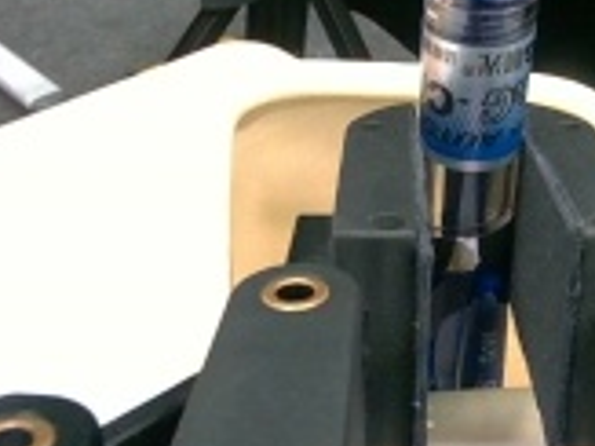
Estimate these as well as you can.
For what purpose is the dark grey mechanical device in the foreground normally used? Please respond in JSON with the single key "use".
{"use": "gripping and holding objects"}
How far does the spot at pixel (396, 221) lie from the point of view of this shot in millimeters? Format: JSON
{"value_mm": 82}
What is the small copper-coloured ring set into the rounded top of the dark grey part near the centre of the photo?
It is a metal bushing or insert lining a hole.
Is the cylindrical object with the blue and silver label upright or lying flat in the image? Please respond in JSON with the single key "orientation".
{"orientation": "upright"}
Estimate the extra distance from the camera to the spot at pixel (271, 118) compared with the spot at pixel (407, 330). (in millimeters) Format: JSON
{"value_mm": 61}
